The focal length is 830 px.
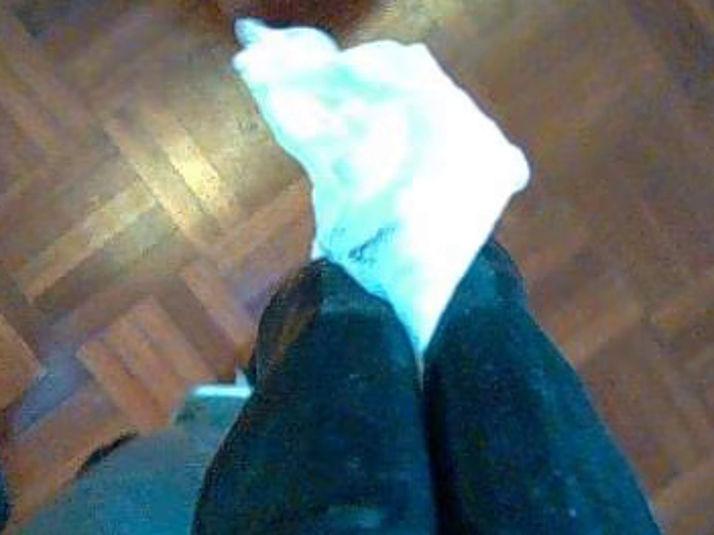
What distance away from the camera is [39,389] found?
2.112 feet

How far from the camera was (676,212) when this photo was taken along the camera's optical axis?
0.646 metres

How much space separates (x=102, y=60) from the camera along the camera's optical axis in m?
0.626

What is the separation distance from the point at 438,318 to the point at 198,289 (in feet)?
1.909

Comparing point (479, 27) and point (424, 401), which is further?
point (479, 27)

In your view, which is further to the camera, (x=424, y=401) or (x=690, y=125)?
(x=690, y=125)

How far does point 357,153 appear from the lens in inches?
3.35

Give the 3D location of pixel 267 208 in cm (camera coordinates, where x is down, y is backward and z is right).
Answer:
(-4.4, -63.4, -6.8)

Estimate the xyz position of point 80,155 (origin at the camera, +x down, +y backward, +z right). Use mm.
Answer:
(-83, -632, -208)

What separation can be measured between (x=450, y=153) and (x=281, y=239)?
0.556 metres

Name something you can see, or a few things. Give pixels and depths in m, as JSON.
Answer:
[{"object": "crumpled white tissue", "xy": [385, 180], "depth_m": 0.082}]

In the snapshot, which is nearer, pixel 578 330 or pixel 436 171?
pixel 436 171

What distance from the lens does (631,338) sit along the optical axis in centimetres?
65.2

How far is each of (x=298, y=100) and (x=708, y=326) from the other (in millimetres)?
633

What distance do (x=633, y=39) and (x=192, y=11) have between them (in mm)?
333

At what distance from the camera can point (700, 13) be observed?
63.7 cm

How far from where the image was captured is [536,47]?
635mm

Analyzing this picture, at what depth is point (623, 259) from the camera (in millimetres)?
648
